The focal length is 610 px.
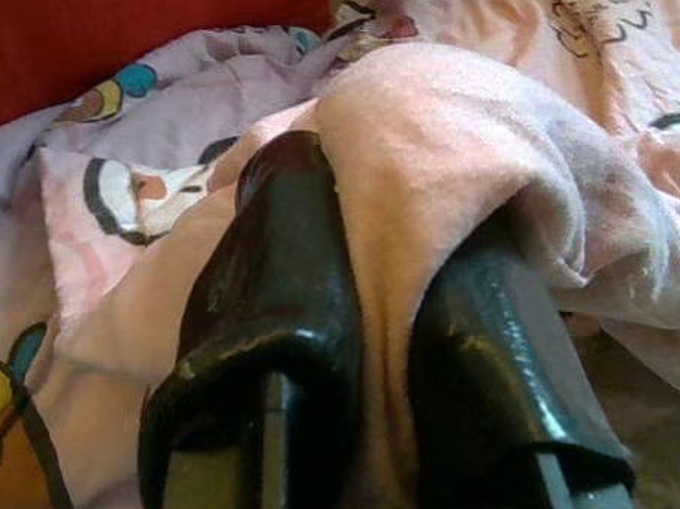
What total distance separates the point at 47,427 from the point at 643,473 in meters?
0.32

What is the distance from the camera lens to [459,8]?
622 millimetres

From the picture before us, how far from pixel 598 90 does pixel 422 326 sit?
1.727 ft

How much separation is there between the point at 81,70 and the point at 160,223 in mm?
231

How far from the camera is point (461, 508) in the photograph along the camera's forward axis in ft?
0.23

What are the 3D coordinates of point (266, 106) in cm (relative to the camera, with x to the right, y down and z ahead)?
(-6.8, -13.6, 54.3)

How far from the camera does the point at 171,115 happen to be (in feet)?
1.61

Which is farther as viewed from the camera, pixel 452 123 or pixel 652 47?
pixel 652 47

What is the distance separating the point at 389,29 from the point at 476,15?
0.09m

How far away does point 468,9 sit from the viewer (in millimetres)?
619

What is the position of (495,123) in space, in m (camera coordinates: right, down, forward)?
(0.018, -0.015, 0.068)

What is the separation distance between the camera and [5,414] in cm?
32.8

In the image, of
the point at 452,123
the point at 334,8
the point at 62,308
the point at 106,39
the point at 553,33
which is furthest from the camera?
the point at 334,8

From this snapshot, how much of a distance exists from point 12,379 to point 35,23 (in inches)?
10.13

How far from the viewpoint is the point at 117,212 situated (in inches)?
13.81

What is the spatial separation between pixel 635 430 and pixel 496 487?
321mm

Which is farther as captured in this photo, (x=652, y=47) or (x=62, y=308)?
(x=652, y=47)

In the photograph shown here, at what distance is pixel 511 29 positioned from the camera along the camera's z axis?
588 millimetres

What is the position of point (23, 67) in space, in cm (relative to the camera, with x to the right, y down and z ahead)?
(-24.4, -14.3, 44.6)

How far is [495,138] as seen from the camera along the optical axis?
0.07 m

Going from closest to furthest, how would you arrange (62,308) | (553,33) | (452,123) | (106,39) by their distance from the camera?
1. (452,123)
2. (62,308)
3. (106,39)
4. (553,33)

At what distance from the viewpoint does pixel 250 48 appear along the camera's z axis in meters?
0.62

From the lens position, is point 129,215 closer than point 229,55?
Yes
